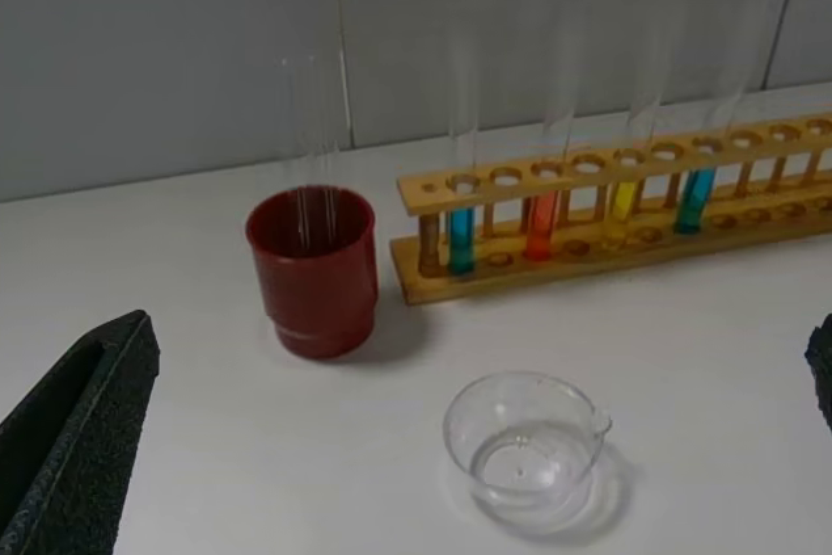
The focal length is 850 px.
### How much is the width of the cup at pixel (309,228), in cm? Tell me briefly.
The real-world width of the cup at pixel (309,228) is close to 7.7 centimeters.

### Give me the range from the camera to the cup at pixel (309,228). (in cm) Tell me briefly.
Measured from the camera, the cup at pixel (309,228) is 56.5 centimeters away.

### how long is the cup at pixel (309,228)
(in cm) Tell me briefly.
Judging from the image, the cup at pixel (309,228) is about 11.1 centimeters long.

